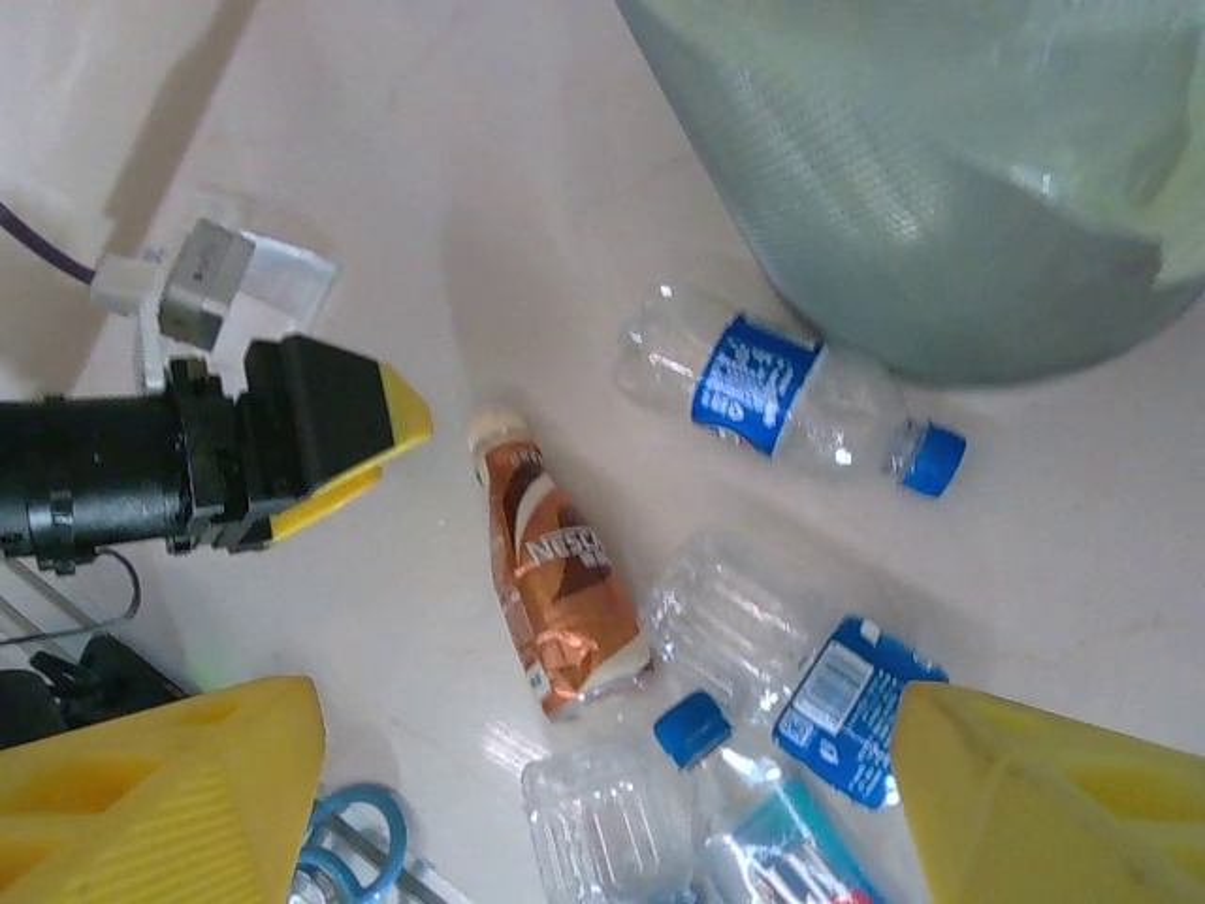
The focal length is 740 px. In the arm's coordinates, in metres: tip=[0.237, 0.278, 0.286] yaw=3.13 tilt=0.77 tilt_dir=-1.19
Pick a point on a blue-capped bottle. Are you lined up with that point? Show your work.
Blue-capped bottle: pixel (767, 846)
Spot straight below the gripper: (796, 658)
Error right in the image: about -0.018 m
Error up in the image: about -0.077 m
Image right, in the arm's axes = (cos(yaw), sin(yaw)) = (cos(3.13), sin(3.13)) = (-1.000, 0.012)
Image up, in the arm's axes = (-sin(yaw), cos(yaw)) = (-0.012, -1.000)
Move = error right * image right + error up * image up = -0.018 * (-1.000, 0.012) + (-0.077) * (-0.012, -1.000) = (0.019, 0.077) m
New position = tip + move = (0.237, 0.278) + (0.019, 0.077) = (0.256, 0.355) m
Distance to move = sqrt(0.019^2 + 0.077^2) = 0.079 m
Lined up (within 0.02 m)? 0.079 >= 0.02, so no
